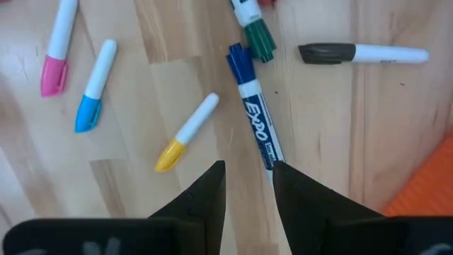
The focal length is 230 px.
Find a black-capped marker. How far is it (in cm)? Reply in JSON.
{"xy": [361, 52], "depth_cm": 15.9}
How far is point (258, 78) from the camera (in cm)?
18.1
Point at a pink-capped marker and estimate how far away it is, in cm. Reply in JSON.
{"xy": [57, 49], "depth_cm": 18.0}
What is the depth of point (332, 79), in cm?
17.5
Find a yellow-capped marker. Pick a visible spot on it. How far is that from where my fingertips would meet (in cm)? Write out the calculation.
Where the fingertips would meet: at (249, 167), depth ≈ 10.9 cm
Yellow-capped marker: at (185, 134), depth ≈ 19.4 cm
Ahead = object depth - fingertip depth = 19.4 - 10.9 = 8.5 cm
Right of the fingertips ≈ -4.5 cm
Down from the fingertips ≈ -1.3 cm
Total distance = sqrt(ahead^2 + right^2 + down^2) = sqrt(8.5^2 + (-4.5)^2 + (-1.3)^2) = 9.7 cm
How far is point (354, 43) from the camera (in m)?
0.165
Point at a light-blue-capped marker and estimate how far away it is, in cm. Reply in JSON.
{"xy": [95, 89], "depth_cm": 18.9}
